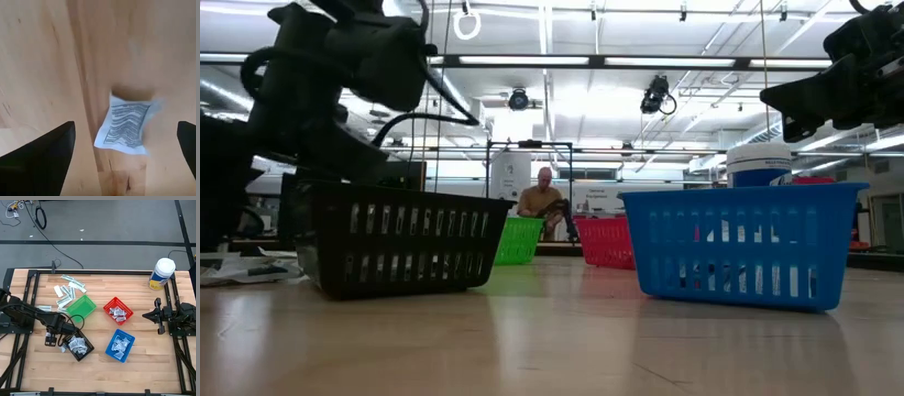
(1) How far should I advance the hand so its fingertips are level with the single squarish white sachet at (124, 124)? Tell me briefly.
Solution: Approximately 1.9 centimeters.
